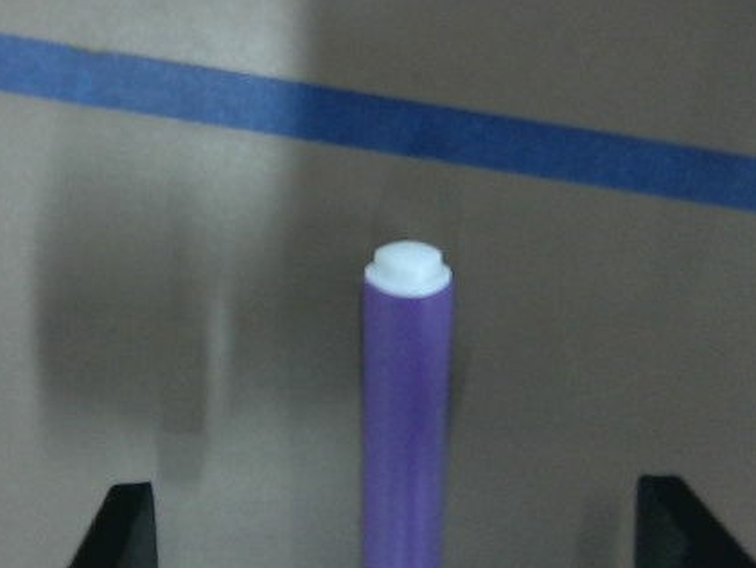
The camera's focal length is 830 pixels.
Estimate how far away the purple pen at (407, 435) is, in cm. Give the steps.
True size ≈ 1.6 cm
Endpoints: (362, 435), (443, 436)
Size in the image = sqrt((443 - 362)^2 + (436 - 435)^2) = 81 px
Distance from the camera = focal length * true size / size in the image = 830 * 1.6 / 81 = 16.4 cm
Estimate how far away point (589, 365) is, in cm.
16.1
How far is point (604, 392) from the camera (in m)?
0.162
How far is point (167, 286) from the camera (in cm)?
15.4
